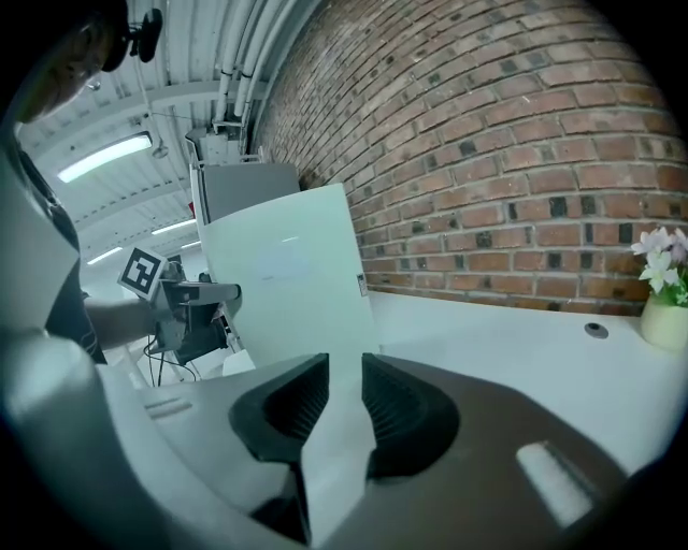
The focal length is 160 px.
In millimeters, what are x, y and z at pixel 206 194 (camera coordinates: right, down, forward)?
(-620, -361, 569)

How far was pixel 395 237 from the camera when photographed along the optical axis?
561 mm

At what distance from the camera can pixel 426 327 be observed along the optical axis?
0.363m

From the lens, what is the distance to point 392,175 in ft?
1.586

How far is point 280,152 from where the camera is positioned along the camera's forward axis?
1082 millimetres

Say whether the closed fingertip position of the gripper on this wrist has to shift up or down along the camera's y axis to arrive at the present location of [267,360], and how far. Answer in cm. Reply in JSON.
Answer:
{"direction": "down", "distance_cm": 10.3}

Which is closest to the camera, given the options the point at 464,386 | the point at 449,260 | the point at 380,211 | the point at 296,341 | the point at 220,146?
the point at 464,386

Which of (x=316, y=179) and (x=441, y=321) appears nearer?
(x=441, y=321)

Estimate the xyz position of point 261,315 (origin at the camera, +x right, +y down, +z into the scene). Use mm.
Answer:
(-134, 68, 248)

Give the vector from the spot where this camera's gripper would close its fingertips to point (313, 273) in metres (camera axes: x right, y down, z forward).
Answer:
(-0.039, -0.054, 0.140)

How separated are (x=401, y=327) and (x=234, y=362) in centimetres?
46.8

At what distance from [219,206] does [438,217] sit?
0.874 metres

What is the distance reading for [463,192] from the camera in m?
0.339

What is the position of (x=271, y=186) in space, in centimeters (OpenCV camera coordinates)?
(-37.8, -46.4, 75.8)

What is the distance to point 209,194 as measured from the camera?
0.574 metres

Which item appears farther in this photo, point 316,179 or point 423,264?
point 316,179

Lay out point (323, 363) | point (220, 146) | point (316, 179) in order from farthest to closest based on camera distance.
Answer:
point (220, 146) > point (316, 179) > point (323, 363)

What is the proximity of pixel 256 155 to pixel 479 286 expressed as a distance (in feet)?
5.880

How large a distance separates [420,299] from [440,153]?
0.446 metres

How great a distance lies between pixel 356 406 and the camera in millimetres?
209

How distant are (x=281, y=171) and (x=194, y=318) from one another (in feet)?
2.856

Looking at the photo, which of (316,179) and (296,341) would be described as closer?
(296,341)

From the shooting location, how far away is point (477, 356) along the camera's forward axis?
0.226 meters

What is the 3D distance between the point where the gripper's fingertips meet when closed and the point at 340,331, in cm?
16.5

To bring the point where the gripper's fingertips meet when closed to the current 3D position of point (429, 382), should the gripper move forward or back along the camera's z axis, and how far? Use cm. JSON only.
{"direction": "back", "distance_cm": 4.2}

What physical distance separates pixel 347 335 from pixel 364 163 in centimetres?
60.2

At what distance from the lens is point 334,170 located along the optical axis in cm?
68.8
